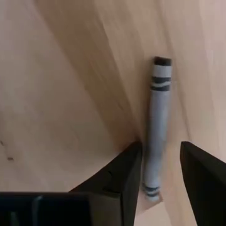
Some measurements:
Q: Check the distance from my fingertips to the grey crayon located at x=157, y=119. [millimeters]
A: around 19 mm
